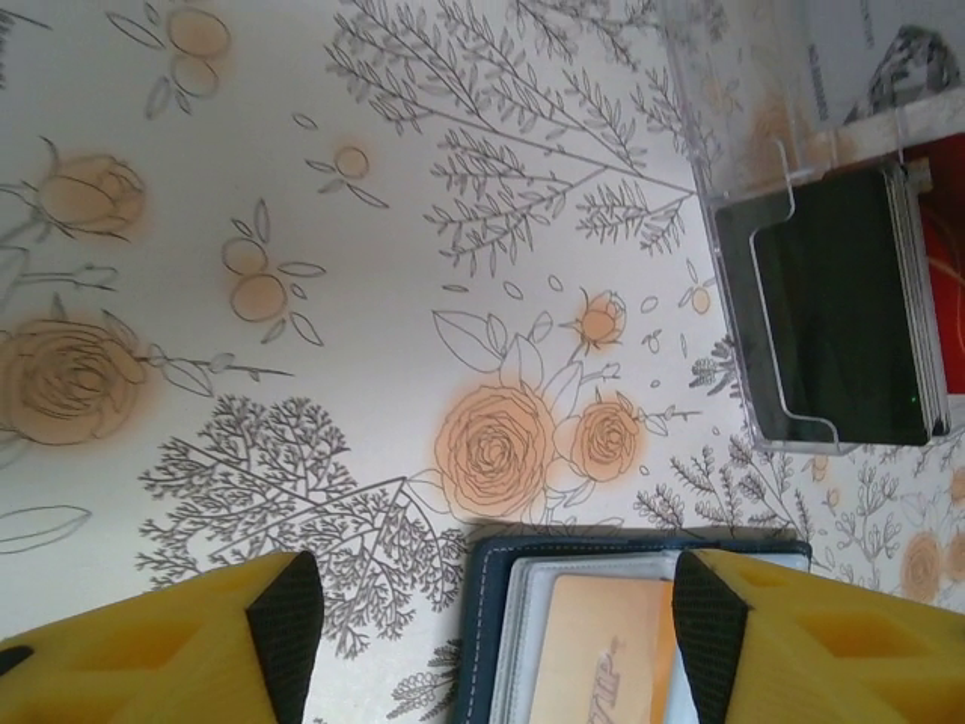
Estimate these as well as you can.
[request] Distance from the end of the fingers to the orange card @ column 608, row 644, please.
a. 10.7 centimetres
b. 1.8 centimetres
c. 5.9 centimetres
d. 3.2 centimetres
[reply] a.
